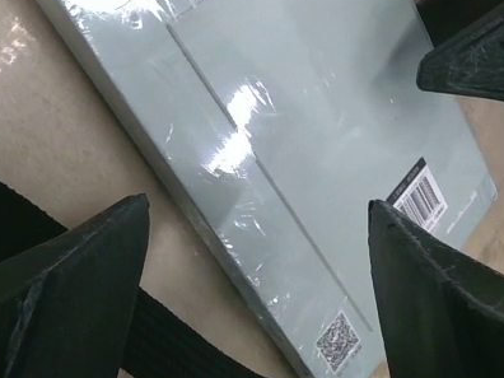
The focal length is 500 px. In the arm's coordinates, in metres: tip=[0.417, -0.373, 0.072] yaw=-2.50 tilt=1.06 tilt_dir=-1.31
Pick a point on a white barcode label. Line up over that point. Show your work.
White barcode label: at (421, 200)
Going straight down, the gripper lands at: (202, 204)
Offset right in the image ≈ 0.115 m
Offset up in the image ≈ -0.001 m
Image right, in the arm's axes = (cos(yaw), sin(yaw)) = (cos(-2.50), sin(-2.50)) = (-0.801, -0.598)
Image up, in the arm's axes = (-sin(yaw), cos(yaw)) = (0.598, -0.801)
Move = offset right * image right + offset up * image up = 0.115 * (-0.801, -0.598) + (-0.001) * (0.598, -0.801) = (-0.093, -0.068) m
Goal = tip + move = (0.417, -0.373) + (-0.093, -0.068) = (0.324, -0.441) m
Length of the move = sqrt((-0.093)^2 + (-0.068)^2) = 0.115 m
Lined up to begin with (within 0.02 m)? 0.115 >= 0.02, so no
